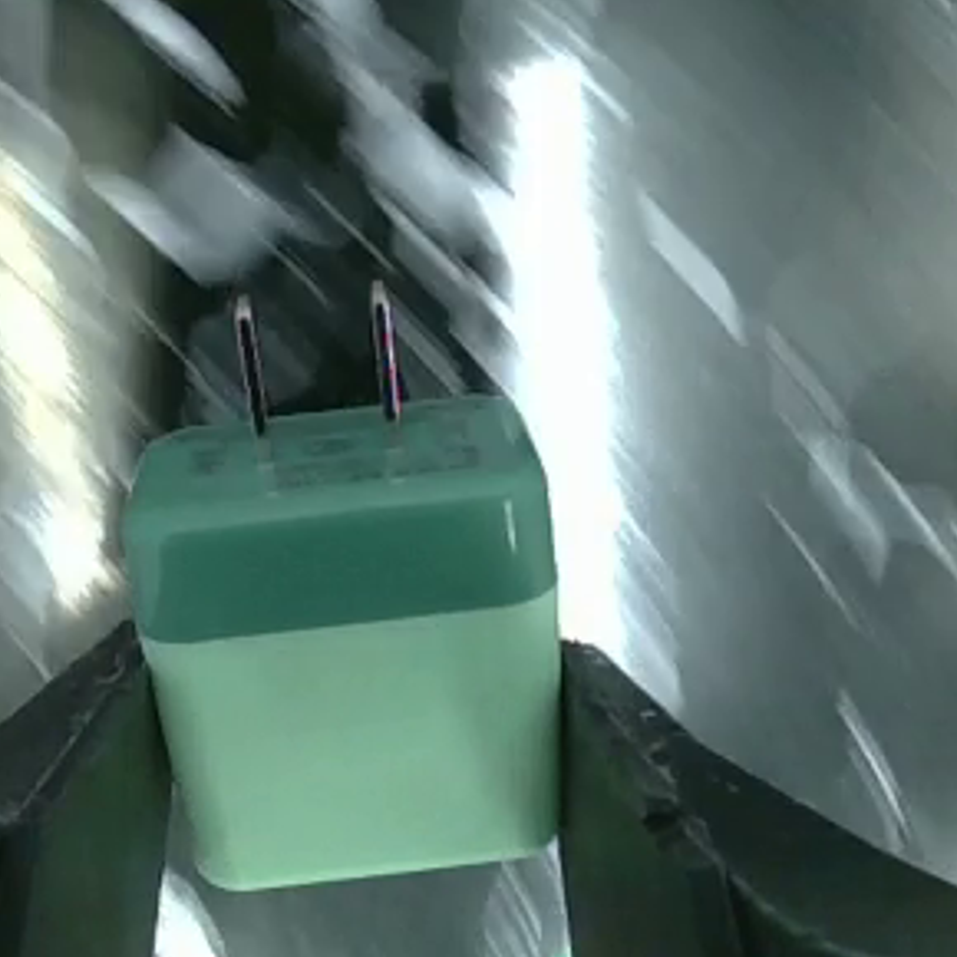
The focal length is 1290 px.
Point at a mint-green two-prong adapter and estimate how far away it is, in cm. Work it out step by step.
Location: (341, 572)
Endpoints: (138, 610), (551, 562)
Apparent size = √((551 - 138)² + (610 - 562)²) = 416 px
Real size ≈ 3.9 cm
Depth = focal length · real size / apparent size = 1290 · 3.9 / 416 = 12.1 cm
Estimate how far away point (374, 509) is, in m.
0.117
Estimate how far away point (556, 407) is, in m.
0.165
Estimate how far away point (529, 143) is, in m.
0.152
